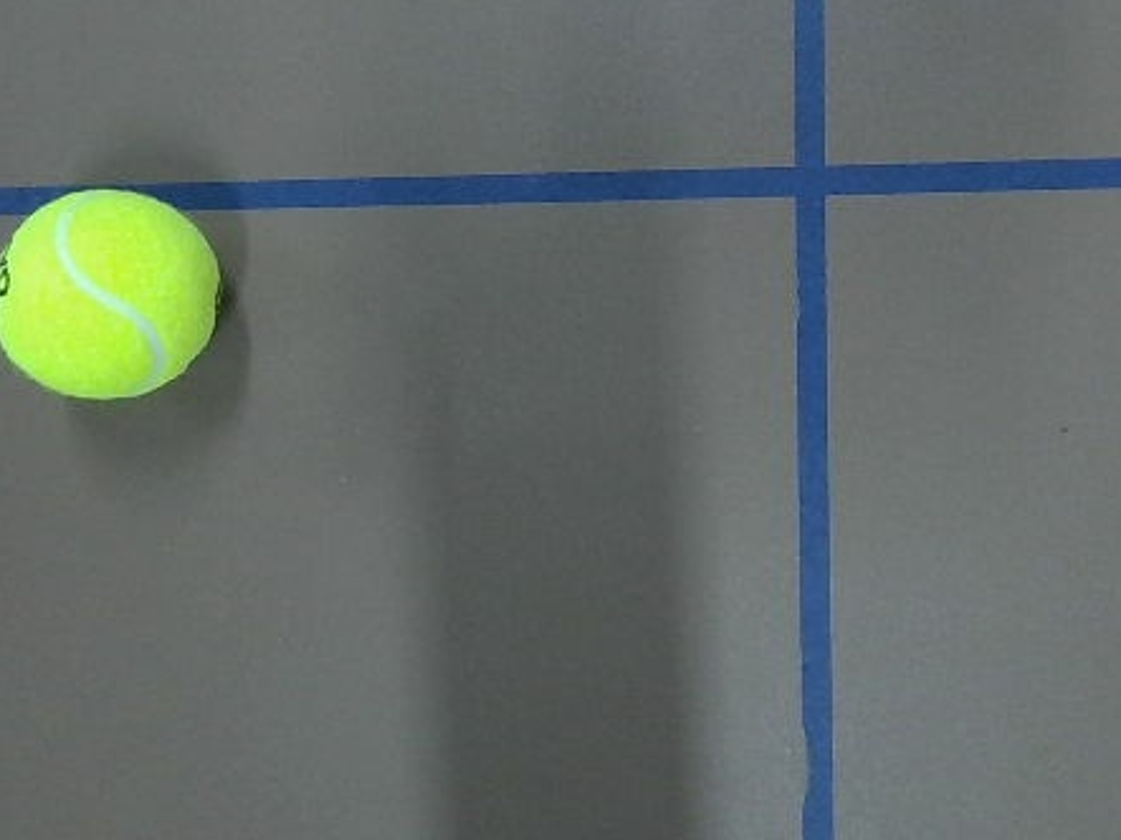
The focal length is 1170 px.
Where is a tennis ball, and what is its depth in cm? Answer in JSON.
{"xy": [102, 294], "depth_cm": 35.1}
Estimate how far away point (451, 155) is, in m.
0.406
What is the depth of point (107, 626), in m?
0.411
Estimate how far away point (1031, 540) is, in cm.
38.2
